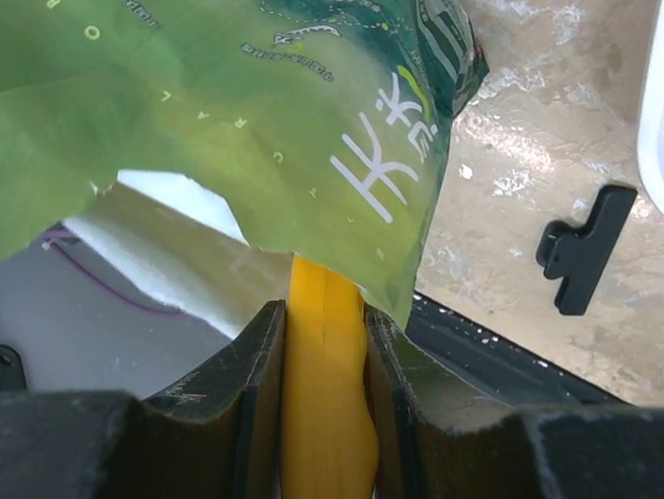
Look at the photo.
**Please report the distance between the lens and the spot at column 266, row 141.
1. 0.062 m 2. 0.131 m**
2. 0.131 m

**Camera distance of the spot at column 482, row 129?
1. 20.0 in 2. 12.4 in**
2. 12.4 in

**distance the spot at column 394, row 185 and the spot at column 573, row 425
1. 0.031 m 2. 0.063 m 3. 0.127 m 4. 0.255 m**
3. 0.127 m

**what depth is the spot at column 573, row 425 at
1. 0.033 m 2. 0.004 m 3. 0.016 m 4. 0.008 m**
1. 0.033 m

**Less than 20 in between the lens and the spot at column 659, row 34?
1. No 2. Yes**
2. Yes

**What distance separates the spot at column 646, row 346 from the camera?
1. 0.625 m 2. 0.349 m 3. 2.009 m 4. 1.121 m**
2. 0.349 m

